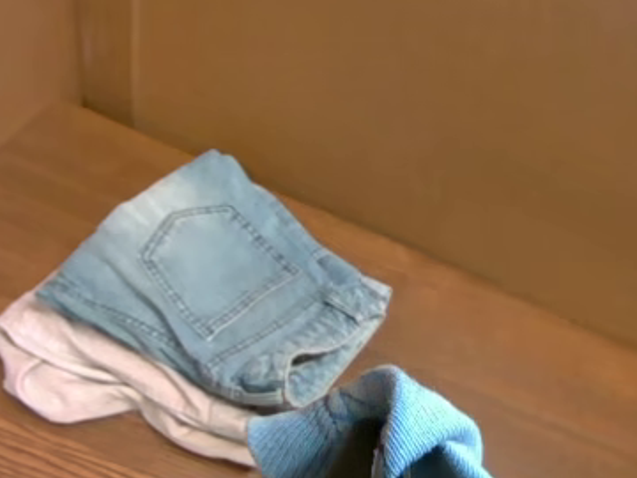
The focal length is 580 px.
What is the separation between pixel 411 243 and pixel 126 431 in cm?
40.7

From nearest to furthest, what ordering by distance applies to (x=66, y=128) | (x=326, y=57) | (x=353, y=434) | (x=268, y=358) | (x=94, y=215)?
(x=353, y=434) < (x=268, y=358) < (x=326, y=57) < (x=94, y=215) < (x=66, y=128)

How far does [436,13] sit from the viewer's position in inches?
21.43

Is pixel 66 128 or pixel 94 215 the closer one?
pixel 94 215

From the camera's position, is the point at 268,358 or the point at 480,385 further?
the point at 480,385

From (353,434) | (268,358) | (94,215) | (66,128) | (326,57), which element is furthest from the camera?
(66,128)

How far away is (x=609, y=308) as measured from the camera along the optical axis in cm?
72.1

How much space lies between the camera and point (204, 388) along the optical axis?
0.532m

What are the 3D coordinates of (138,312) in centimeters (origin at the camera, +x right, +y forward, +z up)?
(-16.2, 55.1, -6.8)

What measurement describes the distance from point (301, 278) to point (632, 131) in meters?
0.374

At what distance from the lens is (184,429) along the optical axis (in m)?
0.540

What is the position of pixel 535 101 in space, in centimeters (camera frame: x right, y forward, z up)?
(22.2, 56.5, 14.0)

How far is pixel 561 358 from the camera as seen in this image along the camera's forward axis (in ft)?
2.345

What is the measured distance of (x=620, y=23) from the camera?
1.587 ft

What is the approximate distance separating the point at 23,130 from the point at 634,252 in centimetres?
75.6

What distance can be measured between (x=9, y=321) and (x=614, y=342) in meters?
0.720

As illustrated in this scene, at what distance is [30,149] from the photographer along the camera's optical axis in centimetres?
73.5

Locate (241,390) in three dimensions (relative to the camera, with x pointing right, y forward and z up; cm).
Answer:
(-6.5, 51.3, -13.2)

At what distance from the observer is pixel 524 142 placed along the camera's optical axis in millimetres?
601

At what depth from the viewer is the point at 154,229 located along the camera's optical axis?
1.968 feet

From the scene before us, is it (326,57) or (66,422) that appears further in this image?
(326,57)

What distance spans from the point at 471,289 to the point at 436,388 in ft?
0.533

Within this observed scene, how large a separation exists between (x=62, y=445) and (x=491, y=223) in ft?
1.669
